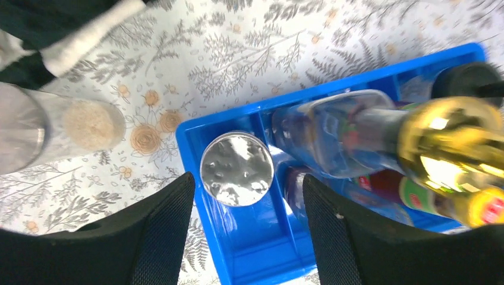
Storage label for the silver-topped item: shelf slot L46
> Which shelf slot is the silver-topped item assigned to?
Slot L46
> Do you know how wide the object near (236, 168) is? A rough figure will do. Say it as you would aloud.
six centimetres
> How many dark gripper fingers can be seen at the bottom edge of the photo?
Two
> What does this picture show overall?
Two dark gripper fingers reach over a blue divided tray holding a round silver-topped item and several bottle-like containers, on a speckled surface.
